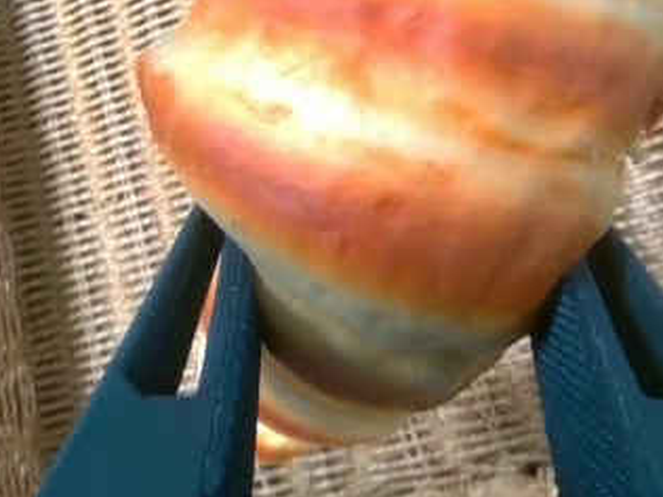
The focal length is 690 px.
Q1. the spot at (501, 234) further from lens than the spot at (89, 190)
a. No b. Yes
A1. a. No

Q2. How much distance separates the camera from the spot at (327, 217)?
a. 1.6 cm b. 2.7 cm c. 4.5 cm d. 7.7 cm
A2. d. 7.7 cm

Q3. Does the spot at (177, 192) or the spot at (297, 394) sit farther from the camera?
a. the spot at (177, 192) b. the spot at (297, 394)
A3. a. the spot at (177, 192)

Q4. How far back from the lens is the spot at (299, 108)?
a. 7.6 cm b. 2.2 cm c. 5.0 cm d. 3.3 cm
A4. a. 7.6 cm

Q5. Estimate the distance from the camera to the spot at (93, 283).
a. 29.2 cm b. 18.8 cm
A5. a. 29.2 cm

